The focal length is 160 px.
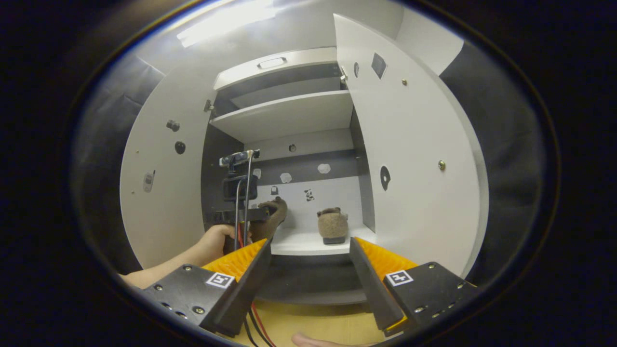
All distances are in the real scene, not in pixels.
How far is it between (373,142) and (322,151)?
0.371 metres

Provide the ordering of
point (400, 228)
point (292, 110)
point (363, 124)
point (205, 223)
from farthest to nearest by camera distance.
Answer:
point (292, 110) > point (205, 223) > point (363, 124) > point (400, 228)

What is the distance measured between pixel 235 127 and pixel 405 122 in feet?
1.839

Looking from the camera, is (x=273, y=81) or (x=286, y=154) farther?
(x=286, y=154)

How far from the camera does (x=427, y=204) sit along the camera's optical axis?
0.107m

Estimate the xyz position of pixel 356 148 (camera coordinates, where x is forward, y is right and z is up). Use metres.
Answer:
(0.531, 0.170, 0.117)

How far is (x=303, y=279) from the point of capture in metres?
0.457

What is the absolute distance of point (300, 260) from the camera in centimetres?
57.0

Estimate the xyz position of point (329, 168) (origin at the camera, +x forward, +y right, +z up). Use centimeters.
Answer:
(60.4, 8.1, 3.9)

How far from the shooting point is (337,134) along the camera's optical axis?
0.616 meters

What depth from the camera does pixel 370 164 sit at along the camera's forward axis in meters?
0.298

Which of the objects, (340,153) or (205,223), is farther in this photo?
(340,153)

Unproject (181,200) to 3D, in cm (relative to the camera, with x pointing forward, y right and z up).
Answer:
(29.7, -33.3, -7.0)

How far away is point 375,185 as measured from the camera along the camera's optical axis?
0.279 m

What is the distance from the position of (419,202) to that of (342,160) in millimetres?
488

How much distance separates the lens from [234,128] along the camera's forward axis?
51.8cm

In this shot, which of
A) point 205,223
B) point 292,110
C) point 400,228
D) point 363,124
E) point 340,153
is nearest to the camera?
point 400,228

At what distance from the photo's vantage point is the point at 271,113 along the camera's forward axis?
1.497 ft

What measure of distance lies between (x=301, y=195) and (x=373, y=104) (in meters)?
0.477

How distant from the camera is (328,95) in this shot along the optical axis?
15.05 inches

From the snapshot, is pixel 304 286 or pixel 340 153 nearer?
pixel 304 286

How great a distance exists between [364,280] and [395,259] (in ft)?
0.098

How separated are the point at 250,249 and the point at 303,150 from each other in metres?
0.553
